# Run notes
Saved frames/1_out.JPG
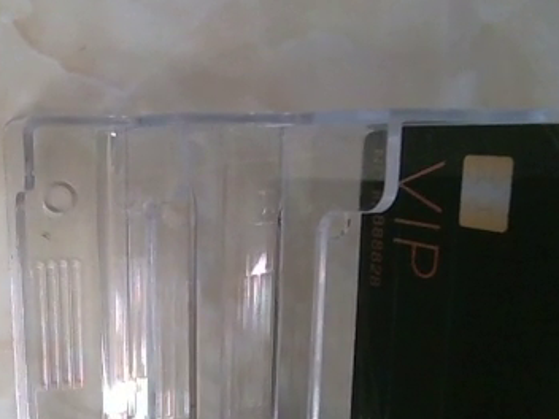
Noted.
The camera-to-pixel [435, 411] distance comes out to 11 cm.
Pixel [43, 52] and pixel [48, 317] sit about 6 cm from each other.
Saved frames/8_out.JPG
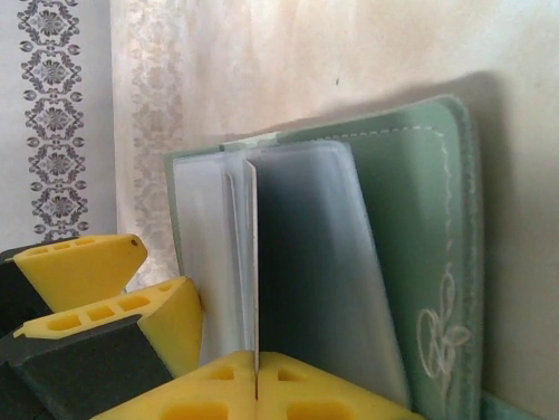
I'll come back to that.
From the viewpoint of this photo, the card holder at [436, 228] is 7 cm away.
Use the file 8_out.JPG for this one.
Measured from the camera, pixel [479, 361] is 6 cm away.
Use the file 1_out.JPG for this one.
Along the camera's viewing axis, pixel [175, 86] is 15 cm out.
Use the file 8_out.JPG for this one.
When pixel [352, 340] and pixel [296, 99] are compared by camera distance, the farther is pixel [296, 99].
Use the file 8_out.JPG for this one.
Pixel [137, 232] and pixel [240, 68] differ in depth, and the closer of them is pixel [240, 68].
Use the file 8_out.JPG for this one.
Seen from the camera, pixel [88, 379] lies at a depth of 13 cm.
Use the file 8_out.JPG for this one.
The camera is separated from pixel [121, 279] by 23 cm.
